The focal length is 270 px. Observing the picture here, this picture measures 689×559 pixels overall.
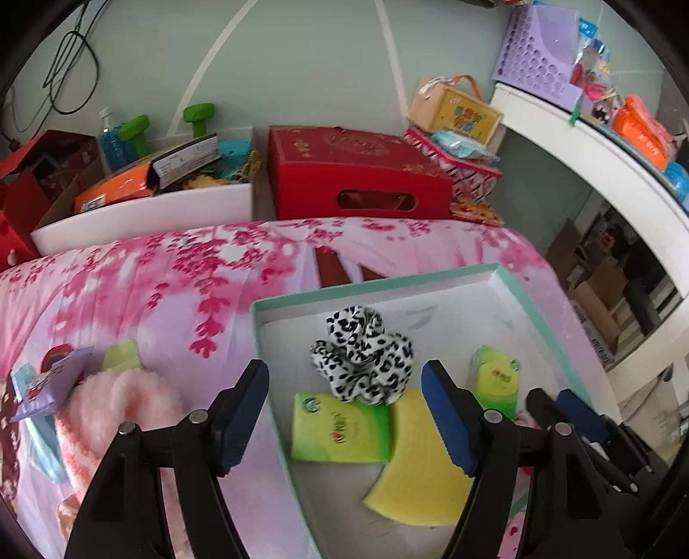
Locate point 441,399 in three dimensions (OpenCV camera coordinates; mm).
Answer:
(37, 40, 90)

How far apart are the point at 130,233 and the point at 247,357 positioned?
0.843ft

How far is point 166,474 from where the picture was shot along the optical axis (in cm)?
10.9

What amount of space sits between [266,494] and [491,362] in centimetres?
20.3

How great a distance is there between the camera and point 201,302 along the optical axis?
21.9cm

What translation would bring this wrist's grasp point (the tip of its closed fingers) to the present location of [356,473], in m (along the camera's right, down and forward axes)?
(0.010, 0.087, 0.022)

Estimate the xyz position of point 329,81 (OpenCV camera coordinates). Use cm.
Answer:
(-3.0, -47.5, 44.3)

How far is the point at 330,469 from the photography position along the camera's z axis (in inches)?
5.98

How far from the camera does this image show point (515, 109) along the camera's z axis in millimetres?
426

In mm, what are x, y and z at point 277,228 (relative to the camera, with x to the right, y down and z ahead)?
(-80, -81, 306)

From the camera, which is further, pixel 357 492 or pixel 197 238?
pixel 197 238

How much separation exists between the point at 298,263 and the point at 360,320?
0.12m

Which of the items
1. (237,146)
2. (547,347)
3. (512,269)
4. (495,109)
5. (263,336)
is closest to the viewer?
(263,336)

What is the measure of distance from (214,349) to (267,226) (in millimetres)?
172

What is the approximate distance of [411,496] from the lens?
12.4cm

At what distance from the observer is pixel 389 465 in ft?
0.46

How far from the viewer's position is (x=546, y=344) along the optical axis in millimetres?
235

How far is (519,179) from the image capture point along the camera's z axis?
0.81 metres

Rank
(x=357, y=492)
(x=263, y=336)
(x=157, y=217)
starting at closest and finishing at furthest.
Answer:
(x=357, y=492) → (x=263, y=336) → (x=157, y=217)

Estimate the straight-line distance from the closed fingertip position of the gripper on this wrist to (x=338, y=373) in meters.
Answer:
0.03

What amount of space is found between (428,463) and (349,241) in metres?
0.24

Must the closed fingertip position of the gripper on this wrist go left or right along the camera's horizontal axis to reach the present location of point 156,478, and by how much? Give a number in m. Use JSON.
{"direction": "left", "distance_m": 0.062}

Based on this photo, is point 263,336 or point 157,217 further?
point 157,217

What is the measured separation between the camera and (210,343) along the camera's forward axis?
19.7cm

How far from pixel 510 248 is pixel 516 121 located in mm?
381

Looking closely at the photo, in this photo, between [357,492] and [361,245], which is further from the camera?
[361,245]

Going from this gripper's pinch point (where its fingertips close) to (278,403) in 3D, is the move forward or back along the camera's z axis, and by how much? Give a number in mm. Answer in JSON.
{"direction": "forward", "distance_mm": 46}
